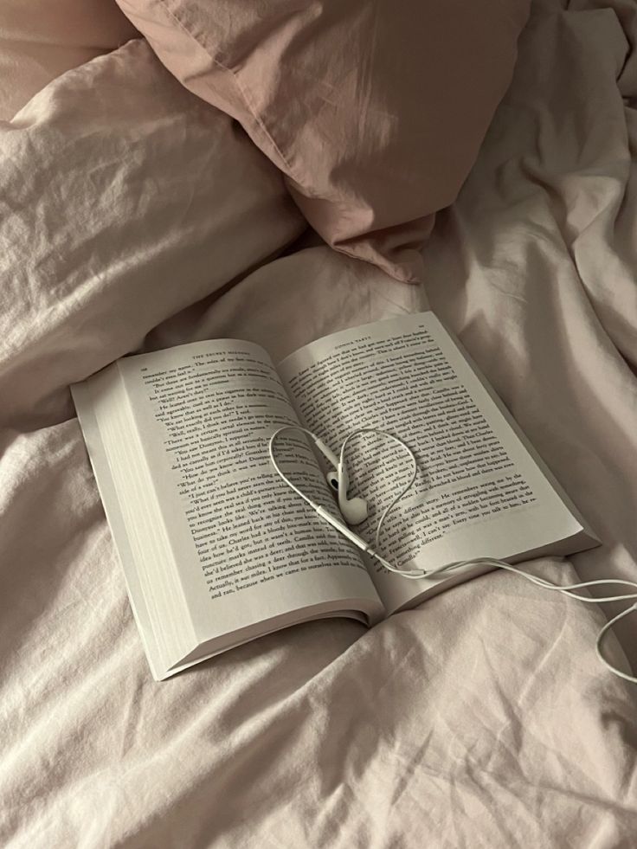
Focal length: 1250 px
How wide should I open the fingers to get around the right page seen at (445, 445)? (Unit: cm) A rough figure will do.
Edge to edge, the right page seen at (445, 445) spans 11 cm.
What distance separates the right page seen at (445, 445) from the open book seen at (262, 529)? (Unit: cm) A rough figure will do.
The Euclidean distance from the right page seen at (445, 445) to the open book seen at (262, 529) measures 13 cm.
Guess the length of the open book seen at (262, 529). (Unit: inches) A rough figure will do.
The object referred to as the open book seen at (262, 529) is roughly 10 in long.
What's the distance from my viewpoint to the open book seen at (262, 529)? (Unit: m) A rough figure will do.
The camera is separated from the open book seen at (262, 529) by 0.69 m.
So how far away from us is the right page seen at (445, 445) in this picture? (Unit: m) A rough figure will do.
The right page seen at (445, 445) lies at roughly 0.75 m from the camera.
